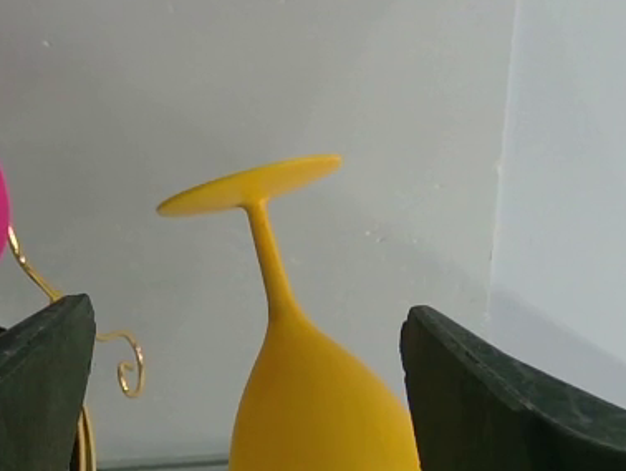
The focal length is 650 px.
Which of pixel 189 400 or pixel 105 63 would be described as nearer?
pixel 105 63

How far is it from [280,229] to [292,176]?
1.302 ft

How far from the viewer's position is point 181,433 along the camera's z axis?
3.027ft

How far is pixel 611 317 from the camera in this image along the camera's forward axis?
2.510ft

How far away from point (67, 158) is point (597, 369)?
0.679m

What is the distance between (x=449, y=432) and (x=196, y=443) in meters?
0.900

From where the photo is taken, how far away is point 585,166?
1.976 feet

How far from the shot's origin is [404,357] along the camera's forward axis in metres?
0.147

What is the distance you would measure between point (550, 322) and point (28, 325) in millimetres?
730

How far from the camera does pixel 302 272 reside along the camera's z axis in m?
0.684

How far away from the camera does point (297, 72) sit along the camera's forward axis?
51.1 cm

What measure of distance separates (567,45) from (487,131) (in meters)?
0.091

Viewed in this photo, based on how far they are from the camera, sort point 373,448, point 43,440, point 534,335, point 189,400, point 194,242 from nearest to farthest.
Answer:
point 43,440
point 373,448
point 194,242
point 534,335
point 189,400

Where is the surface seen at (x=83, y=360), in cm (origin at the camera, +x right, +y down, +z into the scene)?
(-5.0, 2.7, 13.8)

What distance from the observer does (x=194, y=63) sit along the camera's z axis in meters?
0.498

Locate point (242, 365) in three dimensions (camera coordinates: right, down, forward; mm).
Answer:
(-88, 162, 803)

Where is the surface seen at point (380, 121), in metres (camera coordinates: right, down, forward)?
(0.055, -0.095, 0.551)

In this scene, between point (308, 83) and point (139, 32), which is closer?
point (139, 32)

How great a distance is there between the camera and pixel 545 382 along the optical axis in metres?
0.100

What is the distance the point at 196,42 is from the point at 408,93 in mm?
174

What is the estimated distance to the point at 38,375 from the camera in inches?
4.23

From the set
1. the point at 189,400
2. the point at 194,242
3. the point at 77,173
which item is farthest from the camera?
the point at 189,400

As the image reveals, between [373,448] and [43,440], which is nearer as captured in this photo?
[43,440]
